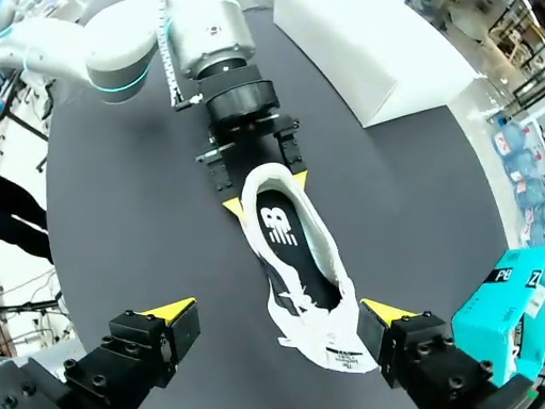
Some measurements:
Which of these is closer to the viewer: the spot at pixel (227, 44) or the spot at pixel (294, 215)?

The nearer one is the spot at pixel (227, 44).

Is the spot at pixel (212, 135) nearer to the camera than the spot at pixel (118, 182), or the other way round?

That would be the spot at pixel (212, 135).

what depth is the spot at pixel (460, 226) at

The camera is 33.3 centimetres from the spot at pixel (460, 226).

